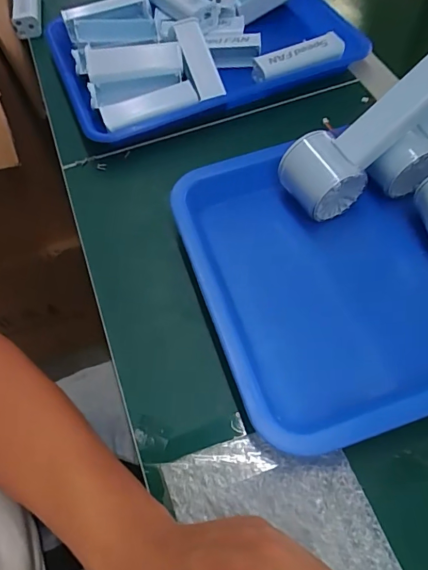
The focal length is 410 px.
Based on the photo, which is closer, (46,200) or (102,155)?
(102,155)

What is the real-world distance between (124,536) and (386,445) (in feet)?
0.592

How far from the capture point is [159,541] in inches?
8.92

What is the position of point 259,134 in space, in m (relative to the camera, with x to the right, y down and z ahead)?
(0.052, -0.171, 0.480)

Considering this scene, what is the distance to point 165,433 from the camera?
297 mm

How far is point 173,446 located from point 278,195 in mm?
246

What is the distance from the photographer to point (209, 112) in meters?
0.449

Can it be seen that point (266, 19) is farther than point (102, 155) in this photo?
Yes

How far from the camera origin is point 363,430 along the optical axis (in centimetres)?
26.1

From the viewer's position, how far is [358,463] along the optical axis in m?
0.274

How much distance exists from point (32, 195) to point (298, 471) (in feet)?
1.940

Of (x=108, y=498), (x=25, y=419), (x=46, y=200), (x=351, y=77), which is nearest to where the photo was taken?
(x=108, y=498)

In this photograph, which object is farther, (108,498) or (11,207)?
(11,207)

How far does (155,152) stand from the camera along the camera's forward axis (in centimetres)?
45.0

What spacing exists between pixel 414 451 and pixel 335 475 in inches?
2.37

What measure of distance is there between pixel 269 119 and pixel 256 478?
379 mm

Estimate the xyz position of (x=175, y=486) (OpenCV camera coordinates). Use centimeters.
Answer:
(-2.6, 13.7, 27.7)

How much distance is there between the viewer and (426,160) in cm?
35.3

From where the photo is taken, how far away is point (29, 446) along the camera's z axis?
10.71 inches

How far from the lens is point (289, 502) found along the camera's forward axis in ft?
0.870

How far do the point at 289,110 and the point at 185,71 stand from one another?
0.404ft

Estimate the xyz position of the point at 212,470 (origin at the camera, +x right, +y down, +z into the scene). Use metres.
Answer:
(-0.001, 0.128, 0.280)

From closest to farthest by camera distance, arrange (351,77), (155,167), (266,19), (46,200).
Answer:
(155,167) < (351,77) < (266,19) < (46,200)
